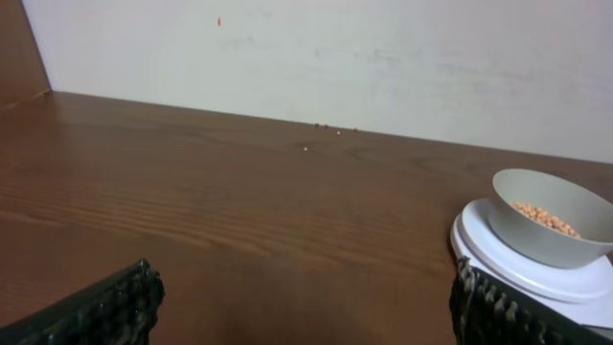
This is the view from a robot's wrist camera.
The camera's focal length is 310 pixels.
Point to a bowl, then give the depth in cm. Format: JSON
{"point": [541, 243], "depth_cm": 28}
